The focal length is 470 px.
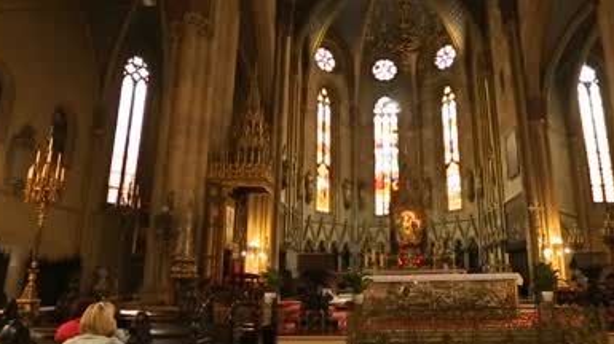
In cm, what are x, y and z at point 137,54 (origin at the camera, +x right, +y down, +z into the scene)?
(-690, -488, 2028)

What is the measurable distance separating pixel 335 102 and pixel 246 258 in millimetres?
15223

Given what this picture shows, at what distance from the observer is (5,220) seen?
15.1 metres

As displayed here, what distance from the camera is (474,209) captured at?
2337cm

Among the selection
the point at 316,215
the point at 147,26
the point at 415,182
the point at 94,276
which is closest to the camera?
the point at 415,182

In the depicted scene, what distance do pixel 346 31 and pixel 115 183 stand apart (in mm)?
15530

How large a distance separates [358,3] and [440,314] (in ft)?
71.0

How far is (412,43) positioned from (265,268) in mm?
8182

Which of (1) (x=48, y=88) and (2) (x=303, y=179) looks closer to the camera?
(1) (x=48, y=88)

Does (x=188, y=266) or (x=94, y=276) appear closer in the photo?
(x=188, y=266)

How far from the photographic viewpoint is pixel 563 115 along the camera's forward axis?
69.0ft

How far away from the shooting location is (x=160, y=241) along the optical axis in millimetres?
9752

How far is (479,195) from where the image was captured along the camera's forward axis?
22884 mm

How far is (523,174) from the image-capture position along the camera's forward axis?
56.9 feet

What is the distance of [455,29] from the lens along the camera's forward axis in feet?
83.4

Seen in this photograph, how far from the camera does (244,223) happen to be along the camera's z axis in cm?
1358

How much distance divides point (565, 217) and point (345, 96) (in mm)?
13938

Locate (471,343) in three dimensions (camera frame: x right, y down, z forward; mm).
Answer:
(2602, 2704, 7123)

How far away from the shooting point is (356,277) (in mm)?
11179

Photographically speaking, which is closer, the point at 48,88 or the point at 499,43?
the point at 48,88

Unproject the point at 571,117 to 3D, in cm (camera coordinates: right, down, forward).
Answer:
(1262, -263, 2088)

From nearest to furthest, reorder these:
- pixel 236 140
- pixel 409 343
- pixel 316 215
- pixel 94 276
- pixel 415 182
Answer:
pixel 409 343 → pixel 236 140 → pixel 415 182 → pixel 94 276 → pixel 316 215

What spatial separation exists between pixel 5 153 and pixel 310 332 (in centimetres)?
1186
